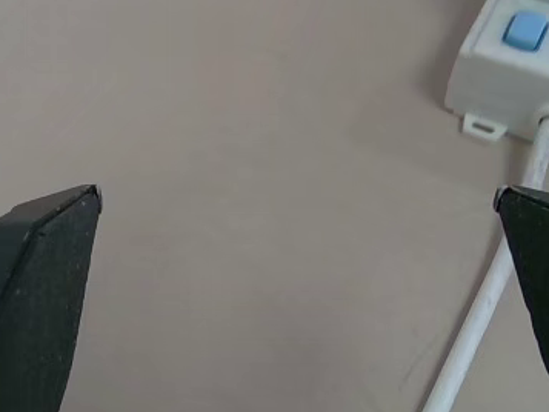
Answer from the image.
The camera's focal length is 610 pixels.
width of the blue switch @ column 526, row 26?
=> Around 1.3 cm across.
